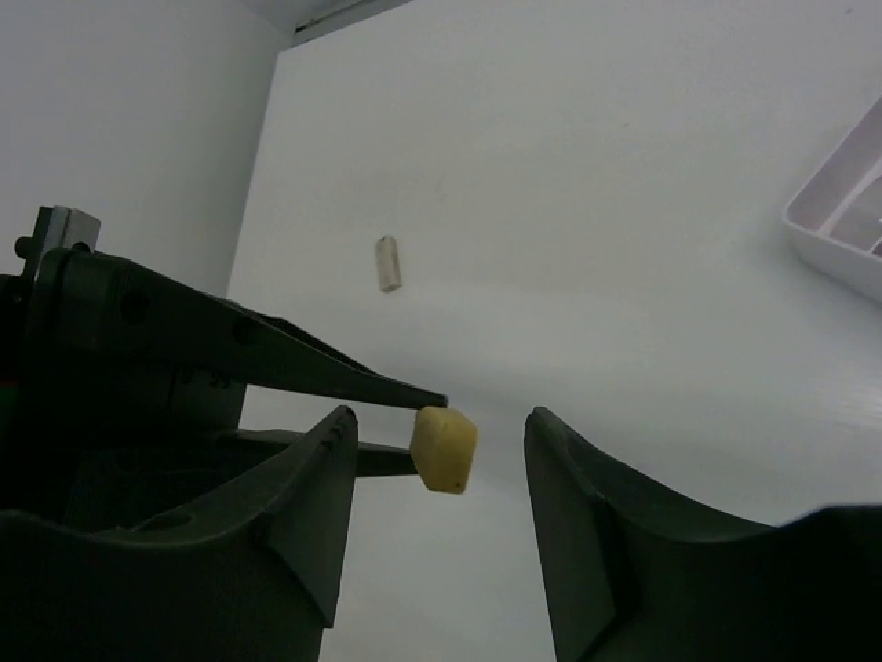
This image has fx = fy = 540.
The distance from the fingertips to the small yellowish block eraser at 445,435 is 16 millimetres.
